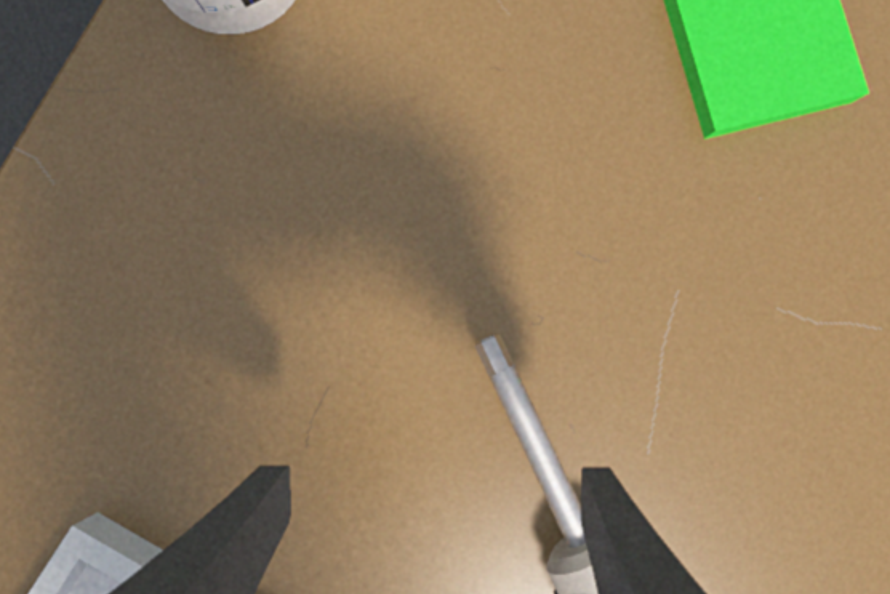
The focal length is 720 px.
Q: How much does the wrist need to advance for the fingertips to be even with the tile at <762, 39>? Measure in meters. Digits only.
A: 0.078
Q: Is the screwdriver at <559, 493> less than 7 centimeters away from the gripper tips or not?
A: Yes
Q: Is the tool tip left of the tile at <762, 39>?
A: Yes
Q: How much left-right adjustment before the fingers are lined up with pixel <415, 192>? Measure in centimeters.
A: left 1.0
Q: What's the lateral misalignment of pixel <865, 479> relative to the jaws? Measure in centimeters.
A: right 12.9
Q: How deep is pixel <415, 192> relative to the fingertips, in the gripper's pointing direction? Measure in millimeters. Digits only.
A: 69
